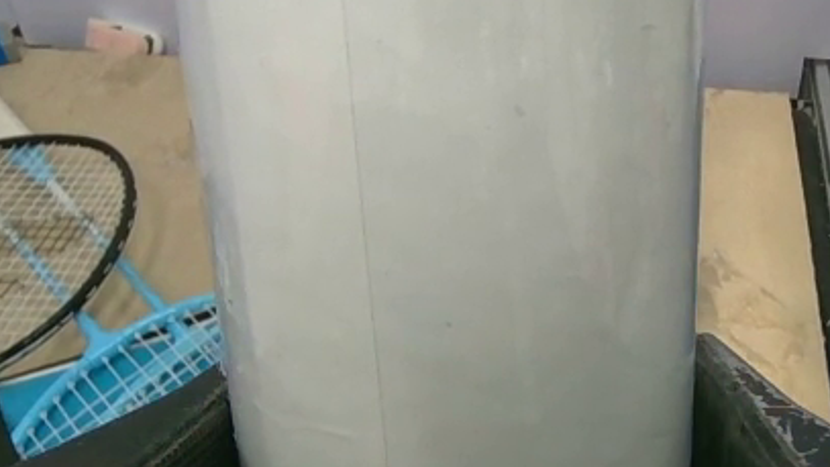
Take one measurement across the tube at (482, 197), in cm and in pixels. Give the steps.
Actual size ≈ 5.0 cm
Edge pixels: (209, 197), (696, 197)
Size in pixels = 696 - 209 = 487 px
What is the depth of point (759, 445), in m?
0.099
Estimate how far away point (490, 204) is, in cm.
7.8
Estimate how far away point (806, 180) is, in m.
0.614
